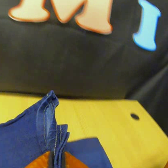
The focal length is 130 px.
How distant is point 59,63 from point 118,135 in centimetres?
34.2

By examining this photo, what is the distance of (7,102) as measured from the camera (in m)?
0.386

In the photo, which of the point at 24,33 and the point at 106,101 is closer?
the point at 24,33

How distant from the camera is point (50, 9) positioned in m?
0.302

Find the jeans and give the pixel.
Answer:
(3, 151)

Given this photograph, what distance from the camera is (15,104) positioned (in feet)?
1.292

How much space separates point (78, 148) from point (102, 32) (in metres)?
0.408

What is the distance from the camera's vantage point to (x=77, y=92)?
0.516m

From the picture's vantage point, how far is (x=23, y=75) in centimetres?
39.0

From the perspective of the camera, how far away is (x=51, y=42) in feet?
1.194

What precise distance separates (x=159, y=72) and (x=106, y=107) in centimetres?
39.2

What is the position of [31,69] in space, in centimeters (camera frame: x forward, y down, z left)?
(38.9, -5.8, 16.6)

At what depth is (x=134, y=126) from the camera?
1.568ft

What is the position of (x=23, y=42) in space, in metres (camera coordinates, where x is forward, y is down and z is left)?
(0.330, -0.145, 0.167)

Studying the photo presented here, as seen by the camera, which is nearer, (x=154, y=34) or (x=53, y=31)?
(x=53, y=31)

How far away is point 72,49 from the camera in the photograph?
0.401 meters

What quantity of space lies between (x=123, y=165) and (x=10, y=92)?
48.9 cm
